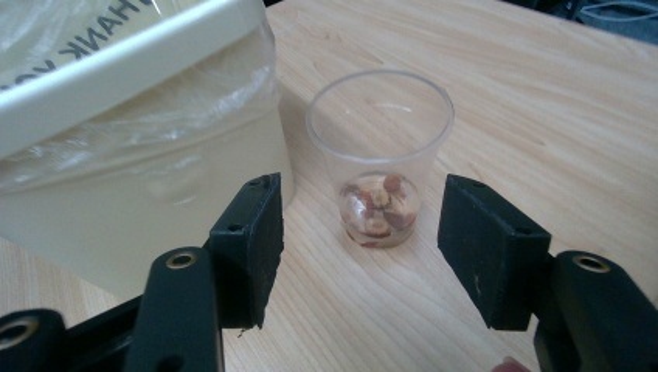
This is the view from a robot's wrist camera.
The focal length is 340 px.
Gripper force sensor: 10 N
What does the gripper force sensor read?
The gripper force sensor reads 10 N.

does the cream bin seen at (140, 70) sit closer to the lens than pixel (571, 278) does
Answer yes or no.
no

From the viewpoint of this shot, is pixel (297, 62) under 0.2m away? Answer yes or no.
no

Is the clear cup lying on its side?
No, the clear cup is standing upright.

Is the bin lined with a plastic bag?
Yes, it is.

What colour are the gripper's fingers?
The gripper's fingers are black.

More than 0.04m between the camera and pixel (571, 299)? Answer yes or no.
yes

